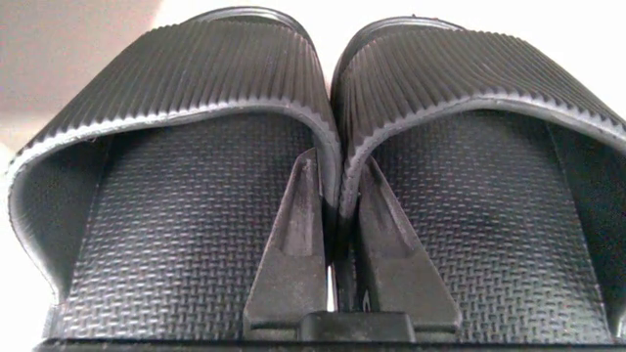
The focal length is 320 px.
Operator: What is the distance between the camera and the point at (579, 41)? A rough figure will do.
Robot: Roughly 351 mm
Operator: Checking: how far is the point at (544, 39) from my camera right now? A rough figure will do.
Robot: Roughly 345 mm
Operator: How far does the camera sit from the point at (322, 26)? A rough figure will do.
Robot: Roughly 307 mm
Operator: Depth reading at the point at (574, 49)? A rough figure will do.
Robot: Roughly 357 mm
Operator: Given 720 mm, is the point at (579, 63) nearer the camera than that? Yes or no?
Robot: Yes
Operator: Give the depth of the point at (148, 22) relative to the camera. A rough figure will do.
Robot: Roughly 299 mm
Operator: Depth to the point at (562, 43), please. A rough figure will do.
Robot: Roughly 352 mm
